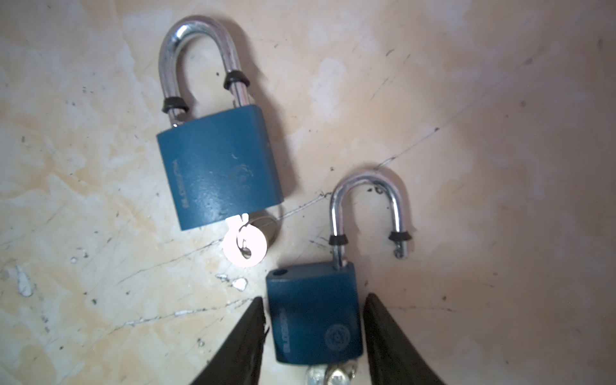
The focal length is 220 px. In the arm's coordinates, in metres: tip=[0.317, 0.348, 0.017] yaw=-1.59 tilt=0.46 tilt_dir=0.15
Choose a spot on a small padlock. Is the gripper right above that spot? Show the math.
Small padlock: pixel (314, 320)
Going straight down, the gripper lands at: (309, 311)
Offset right in the image ≈ 0.003 m
Offset up in the image ≈ 0.001 m
Image right, in the arm's axes = (cos(yaw), sin(yaw)) = (cos(-1.59), sin(-1.59)) = (-0.019, -1.000)
Image up, in the arm's axes = (-sin(yaw), cos(yaw)) = (1.000, -0.019)
Move = offset right · image right + offset up · image up = 0.003 · (-0.019, -1.000) + 0.001 · (1.000, -0.019) = (0.001, -0.003) m
Target = tip + move = (0.317, 0.348) + (0.001, -0.003) = (0.318, 0.345) m
Distance to move = √(0.001² + (-0.003)²) = 0.003 m
Lined up (within 0.02 m)? 0.003 < 0.02, so yes
